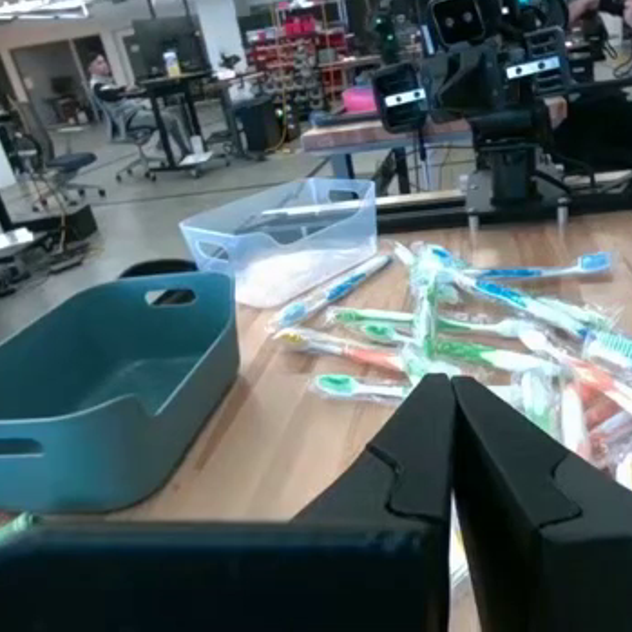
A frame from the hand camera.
1. Left of the end effector or right of it, where's the teal bin seen at (66,421)?
left
2. I'd like to know the vertical offset, gripper frame, from my fingers' line to the teal bin seen at (66,421). Give it in m. Roughly is fine.
down by 0.10
3. How much approach distance remains between the fingertips and the teal bin seen at (66,421), in m? Roughly is fine. Just the number.
0.17
